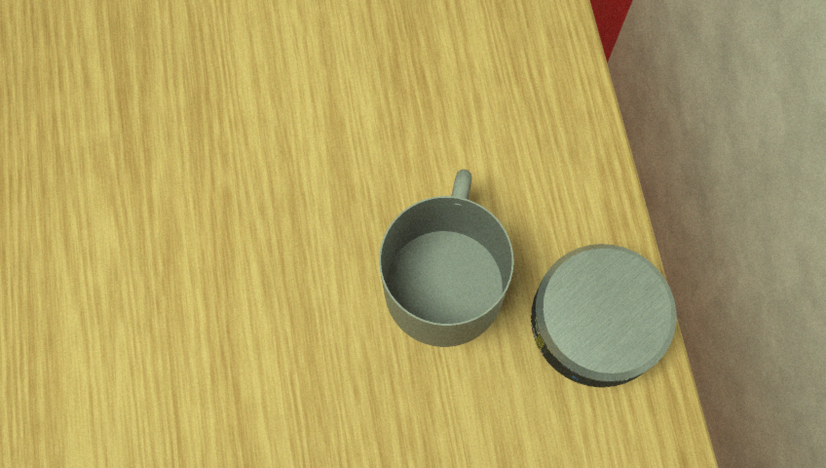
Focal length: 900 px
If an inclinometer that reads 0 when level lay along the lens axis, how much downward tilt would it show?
72°.
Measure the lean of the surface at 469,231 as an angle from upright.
1°.
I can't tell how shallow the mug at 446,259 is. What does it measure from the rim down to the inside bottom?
0.065m.
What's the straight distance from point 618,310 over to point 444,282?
0.111m.
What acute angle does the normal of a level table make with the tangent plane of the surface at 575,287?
90°.
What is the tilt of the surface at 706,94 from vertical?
0°.
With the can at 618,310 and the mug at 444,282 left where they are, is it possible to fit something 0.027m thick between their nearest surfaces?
No.
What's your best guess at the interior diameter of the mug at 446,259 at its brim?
0.076m.
